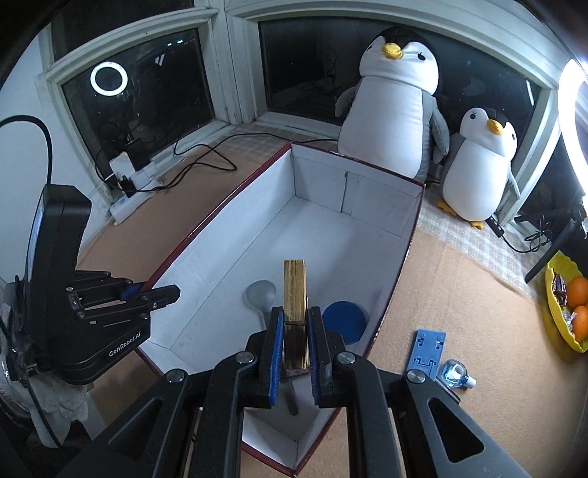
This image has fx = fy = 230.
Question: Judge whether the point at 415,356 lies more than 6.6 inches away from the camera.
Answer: yes

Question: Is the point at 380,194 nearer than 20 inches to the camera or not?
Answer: yes

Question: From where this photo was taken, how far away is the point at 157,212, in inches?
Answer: 14.6

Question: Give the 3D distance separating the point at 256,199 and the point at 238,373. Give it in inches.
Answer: 9.3

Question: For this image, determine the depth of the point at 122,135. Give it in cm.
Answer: 31.6

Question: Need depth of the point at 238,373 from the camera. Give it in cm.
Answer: 6.7

